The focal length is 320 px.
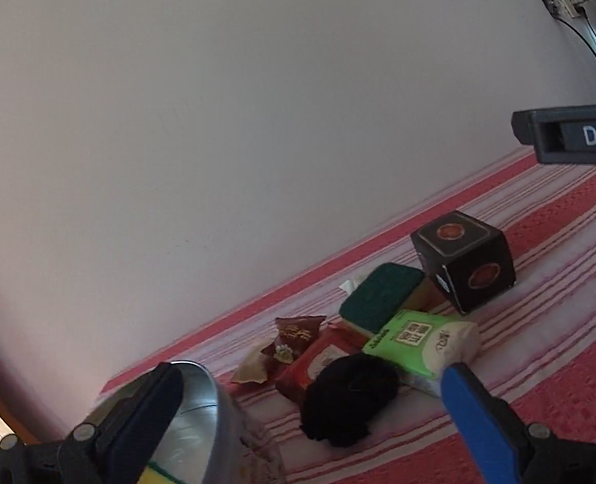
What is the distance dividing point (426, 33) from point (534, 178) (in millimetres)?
294

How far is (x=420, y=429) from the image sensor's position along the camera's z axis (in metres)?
0.142

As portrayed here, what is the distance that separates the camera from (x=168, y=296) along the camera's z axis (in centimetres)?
51.3

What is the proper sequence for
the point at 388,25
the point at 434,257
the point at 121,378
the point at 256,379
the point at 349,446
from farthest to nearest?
1. the point at 121,378
2. the point at 388,25
3. the point at 256,379
4. the point at 434,257
5. the point at 349,446

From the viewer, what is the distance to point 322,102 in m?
0.439

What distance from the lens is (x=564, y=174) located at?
28.6 cm

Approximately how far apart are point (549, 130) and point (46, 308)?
0.799 metres

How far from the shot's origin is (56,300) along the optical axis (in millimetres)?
506

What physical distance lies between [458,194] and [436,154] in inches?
3.30

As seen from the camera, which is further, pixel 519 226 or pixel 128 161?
pixel 128 161

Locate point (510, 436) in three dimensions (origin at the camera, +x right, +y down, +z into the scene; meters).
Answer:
(0.054, 0.048, 0.055)

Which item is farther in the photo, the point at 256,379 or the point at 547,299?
the point at 256,379

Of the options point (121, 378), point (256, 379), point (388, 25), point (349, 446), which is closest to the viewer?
point (349, 446)

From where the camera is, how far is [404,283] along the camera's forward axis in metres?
0.237

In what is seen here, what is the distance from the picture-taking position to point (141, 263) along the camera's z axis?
495mm

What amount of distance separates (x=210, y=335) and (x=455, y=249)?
385 mm

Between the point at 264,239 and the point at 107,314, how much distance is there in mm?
347

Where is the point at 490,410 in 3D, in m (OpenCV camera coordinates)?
(0.055, 0.046, 0.067)

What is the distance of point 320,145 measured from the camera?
457mm

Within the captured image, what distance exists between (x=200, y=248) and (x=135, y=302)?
0.563 ft

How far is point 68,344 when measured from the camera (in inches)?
21.02

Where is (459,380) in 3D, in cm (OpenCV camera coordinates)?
(5.4, 4.5, 8.7)

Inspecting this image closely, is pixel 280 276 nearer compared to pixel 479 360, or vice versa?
pixel 479 360
